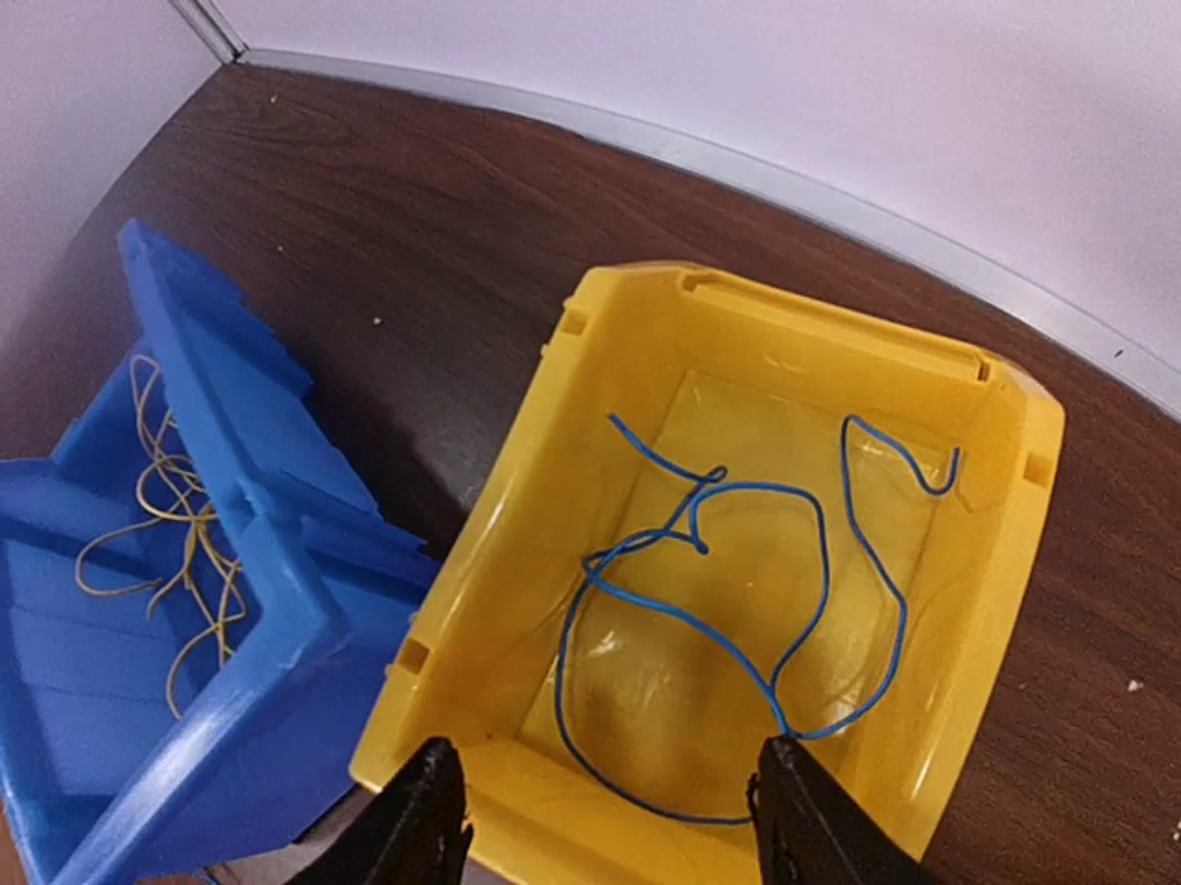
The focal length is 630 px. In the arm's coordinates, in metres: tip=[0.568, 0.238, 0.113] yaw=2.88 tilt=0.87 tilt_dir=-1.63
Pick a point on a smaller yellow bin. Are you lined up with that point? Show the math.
Smaller yellow bin: at (735, 373)
Spot straight below the gripper: (684, 741)
Gap right in the image ~ 0.026 m
Gap up in the image ~ 0.119 m
Image right, in the arm's axes = (cos(yaw), sin(yaw)) = (cos(2.88), sin(2.88)) = (-0.966, 0.259)
Image up, in the arm's axes = (-sin(yaw), cos(yaw)) = (-0.259, -0.966)
Move = gap right * image right + gap up * image up = 0.026 * (-0.966, 0.259) + 0.119 * (-0.259, -0.966) = (-0.056, -0.108) m
Goal = tip + move = (0.568, 0.238) + (-0.056, -0.108) = (0.512, 0.130) m
Length of the move = sqrt((-0.056)**2 + (-0.108)**2) = 0.122 m
Lined up (within 0.02 m)? 0.122 >= 0.02, so no
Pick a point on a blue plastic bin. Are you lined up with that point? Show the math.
Blue plastic bin: at (305, 530)
Spot straight below the gripper: (684, 741)
Gap right in the image ~ -0.066 m
Gap up in the image ~ 0.045 m
Image right, in the arm's axes = (cos(yaw), sin(yaw)) = (cos(2.88), sin(2.88)) = (-0.966, 0.259)
Image up, in the arm's axes = (-sin(yaw), cos(yaw)) = (-0.259, -0.966)
Move = gap right * image right + gap up * image up = -0.066 * (-0.966, 0.259) + 0.045 * (-0.259, -0.966) = (0.052, -0.061) m
Goal = tip + move = (0.568, 0.238) + (0.052, -0.061) = (0.620, 0.177) m
Length of the move = sqrt(0.052**2 + (-0.061)**2) = 0.080 m
Lined up (within 0.02 m)? 0.080 >= 0.02, so no
